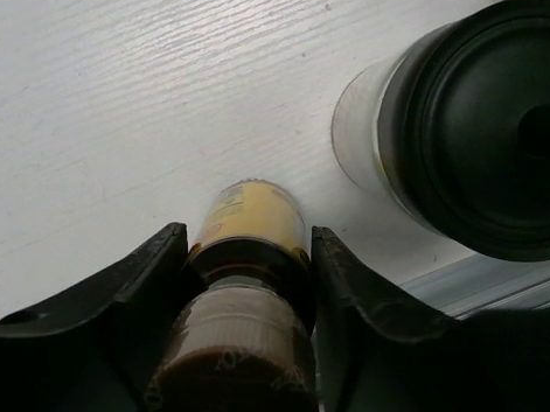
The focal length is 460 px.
Operator: Which object lies further away from the lens, the thin bottle @ column 239, row 348 or the black jar @ column 507, row 121? Tell me briefly.
Robot: Farther: the black jar
Operator: Now find how far the spot at pixel column 8, row 168 is from the black jar @ column 507, row 121. Answer in a sentence.
Robot: The distance is about 20.7 cm.
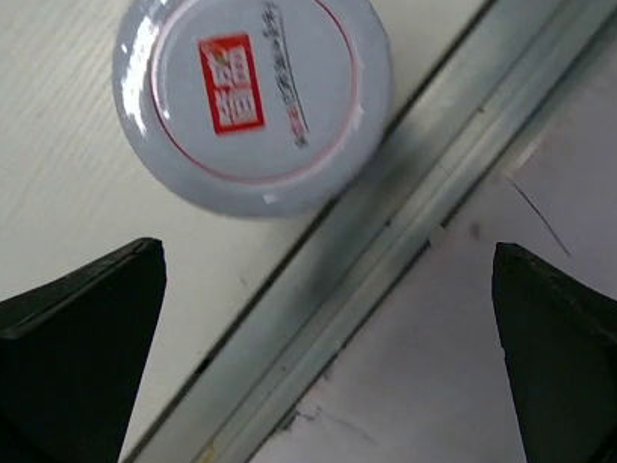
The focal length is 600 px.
Operator: Which object lies further away from the lens, the rail @ column 480, row 152 or the silver-lidded jar @ column 254, row 79? Tell me briefly.
Robot: Farther: the rail
Operator: Now find how far the rail @ column 480, row 152 is from the silver-lidded jar @ column 254, row 79. Answer in a sentence.
Robot: The distance is about 12.4 cm.
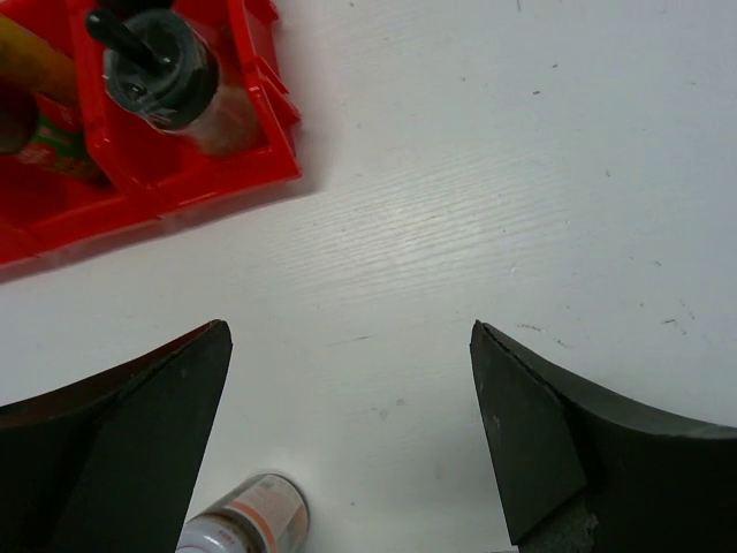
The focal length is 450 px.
Operator: Which object lies further away from the lens, the spot at pixel column 121, row 388 or the red bins @ column 174, row 190? Tell me briefly.
Robot: Farther: the red bins @ column 174, row 190
Operator: Now find how far the spot at pixel column 613, row 517 is from the spot at pixel column 511, row 461. Answer in a sentence.
Robot: The distance is about 4.4 cm.
